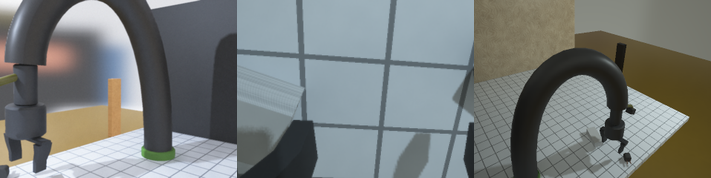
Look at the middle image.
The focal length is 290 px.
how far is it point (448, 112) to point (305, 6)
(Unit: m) roughly 0.11 meters
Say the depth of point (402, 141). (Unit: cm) roughly 20 centimeters
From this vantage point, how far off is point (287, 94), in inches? roughly 7 inches
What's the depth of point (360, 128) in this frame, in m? roughly 0.19 meters
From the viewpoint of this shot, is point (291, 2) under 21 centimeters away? yes
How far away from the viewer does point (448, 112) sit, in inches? roughly 7 inches
